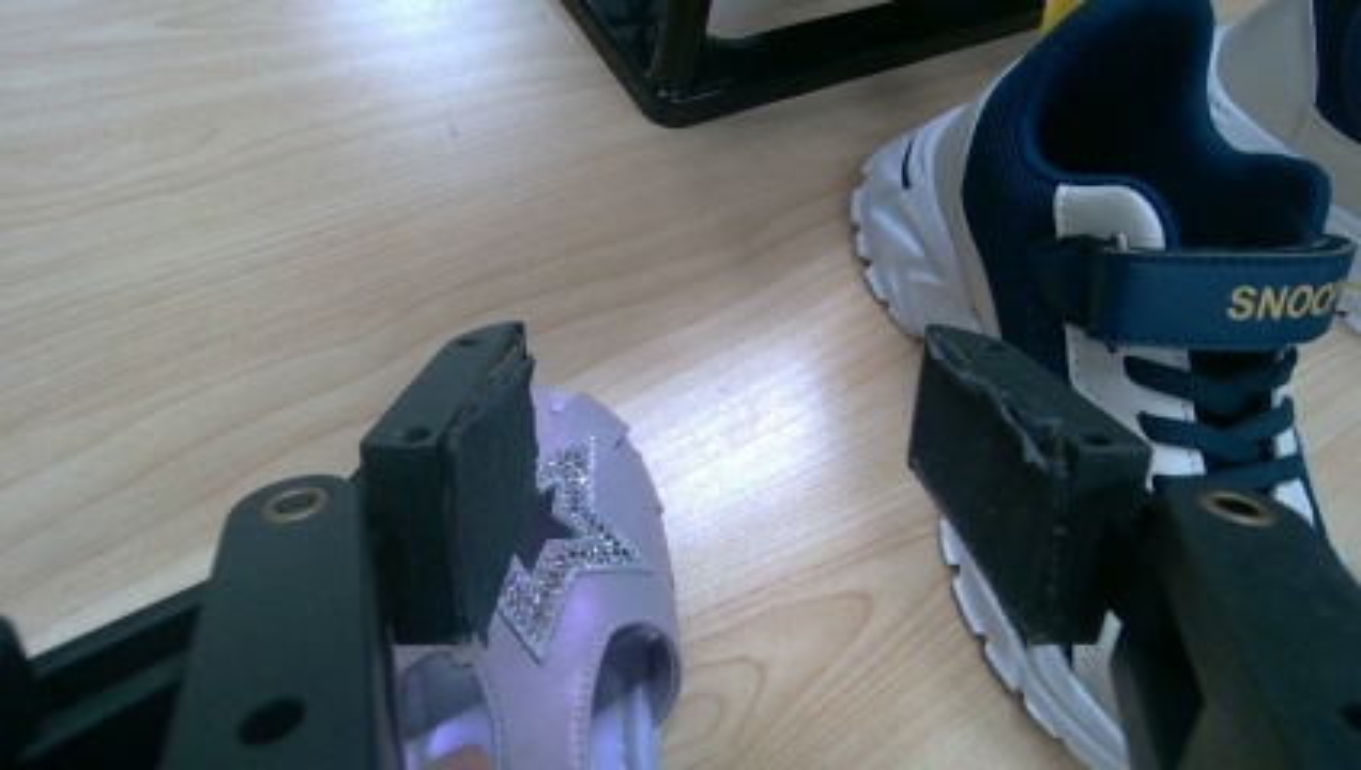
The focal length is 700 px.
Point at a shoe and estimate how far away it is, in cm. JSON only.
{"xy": [1073, 232], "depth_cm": 16.5}
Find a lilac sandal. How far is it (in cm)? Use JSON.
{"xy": [560, 697], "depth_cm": 11.9}
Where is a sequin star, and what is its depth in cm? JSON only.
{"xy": [592, 553], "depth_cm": 14.0}
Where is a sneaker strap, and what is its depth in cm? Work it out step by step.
Pixel: (1170, 296)
Opposite edges: (1189, 348), (1190, 248)
Span in the image = √((1190 - 1189)² + (348 - 248)²) = 100 px
Physical span ≈ 2.1 cm
Distance from the camera = focal length × physical span / span in the image = 700 × 2.1 / 100 = 14.7 cm
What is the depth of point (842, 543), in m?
0.20
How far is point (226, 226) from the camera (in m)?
0.22
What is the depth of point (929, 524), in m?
0.21
